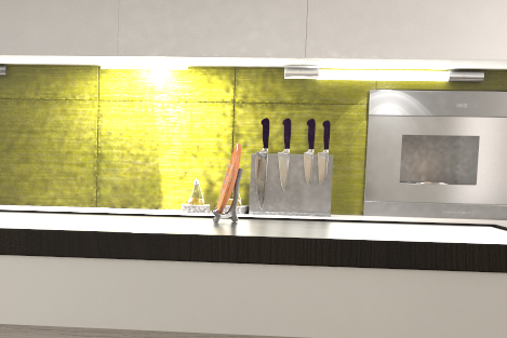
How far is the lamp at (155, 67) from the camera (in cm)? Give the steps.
Edges: (100, 67), (188, 67)
Actual size ≈ 33.6 cm
Apparent size = 188 - 100 = 88 px
Focal length ≈ 960 px
Distance from the camera = focal length · actual size / apparent size = 960 · 33.6 / 88 = 366.5 cm
